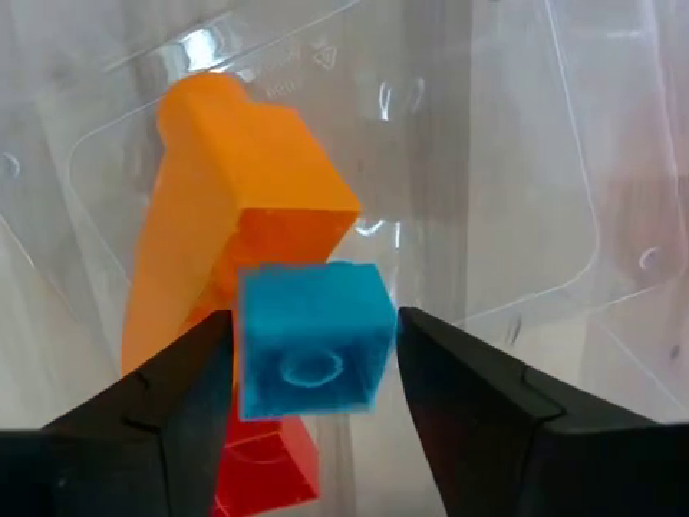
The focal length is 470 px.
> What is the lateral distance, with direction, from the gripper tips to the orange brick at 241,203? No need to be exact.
left: 2 cm
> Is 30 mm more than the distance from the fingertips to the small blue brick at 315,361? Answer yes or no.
yes
